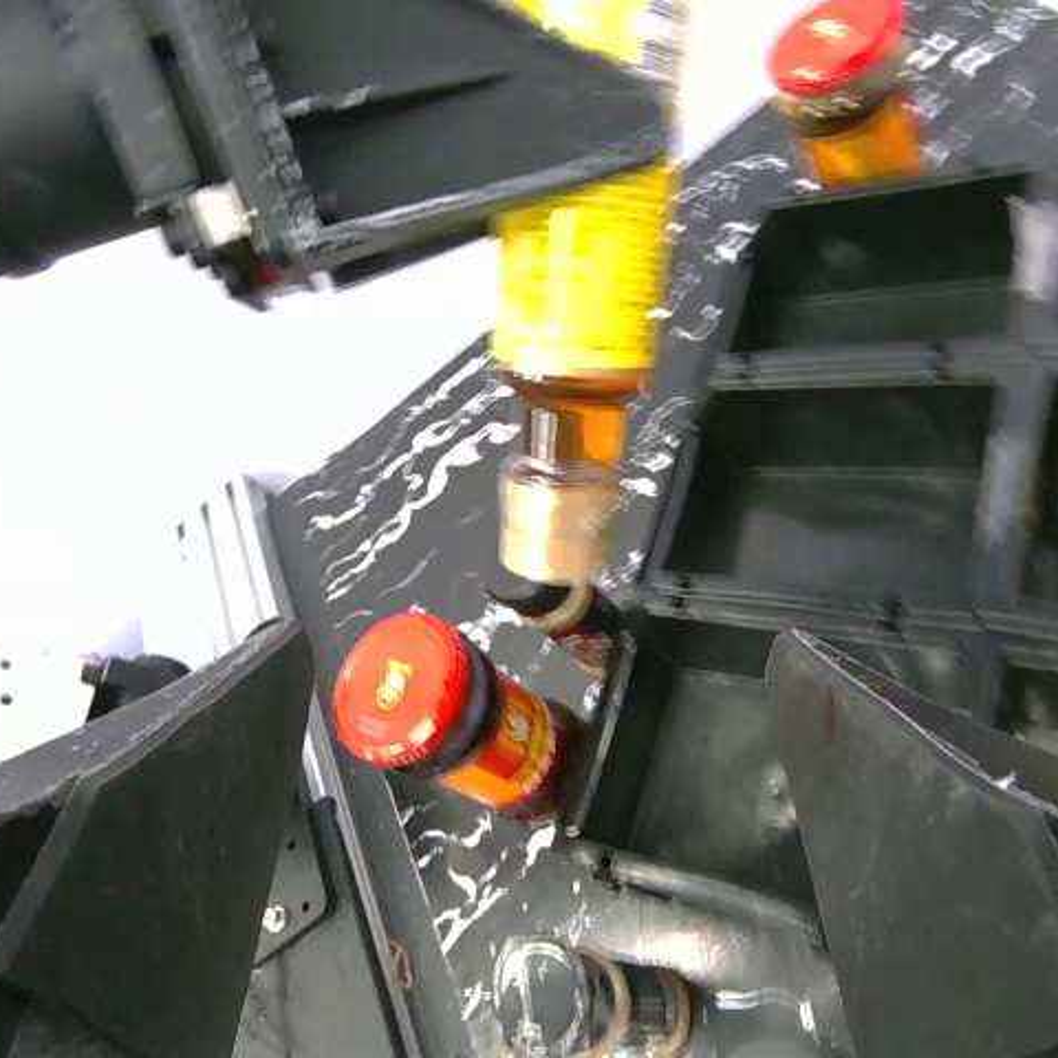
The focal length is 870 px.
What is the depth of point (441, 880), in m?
0.464
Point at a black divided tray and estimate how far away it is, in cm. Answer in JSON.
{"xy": [862, 497], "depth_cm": 44.4}
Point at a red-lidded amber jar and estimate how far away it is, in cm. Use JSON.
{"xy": [836, 60], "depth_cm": 41.3}
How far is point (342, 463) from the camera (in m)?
0.690
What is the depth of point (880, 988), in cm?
9.8
